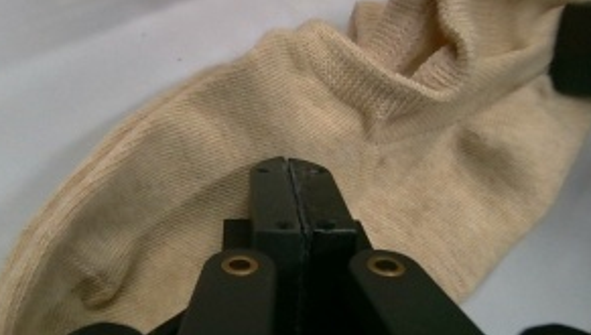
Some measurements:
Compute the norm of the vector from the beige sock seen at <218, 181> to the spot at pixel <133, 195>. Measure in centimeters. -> roughly 2.0 cm
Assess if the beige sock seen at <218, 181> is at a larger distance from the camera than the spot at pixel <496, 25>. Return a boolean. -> false
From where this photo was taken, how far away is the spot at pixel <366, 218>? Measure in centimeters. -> roughly 11.3 cm
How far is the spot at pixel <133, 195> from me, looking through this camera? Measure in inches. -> roughly 3.4 in
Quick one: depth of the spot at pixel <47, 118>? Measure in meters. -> roughly 0.104 m
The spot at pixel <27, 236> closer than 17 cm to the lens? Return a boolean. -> true
